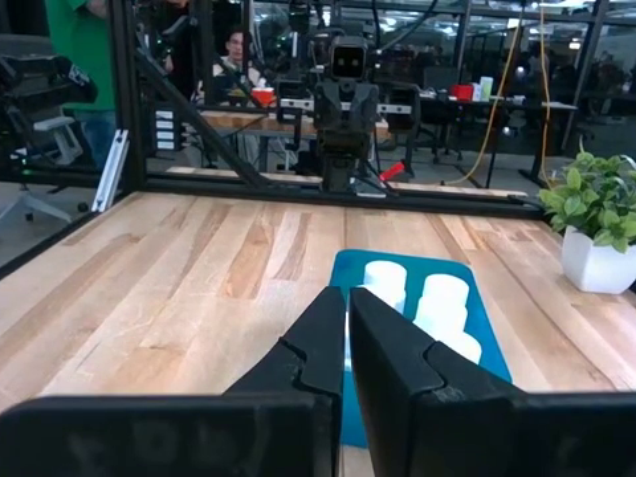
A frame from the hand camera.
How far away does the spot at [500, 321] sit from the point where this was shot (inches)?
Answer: about 17.6 inches
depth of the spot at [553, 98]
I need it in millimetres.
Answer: about 4182 millimetres
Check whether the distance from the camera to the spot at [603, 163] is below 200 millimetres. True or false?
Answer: false
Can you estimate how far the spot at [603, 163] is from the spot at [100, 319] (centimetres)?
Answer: about 55.7 centimetres
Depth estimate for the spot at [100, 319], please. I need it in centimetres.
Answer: about 40.2 centimetres
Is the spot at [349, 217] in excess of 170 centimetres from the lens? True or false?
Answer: false
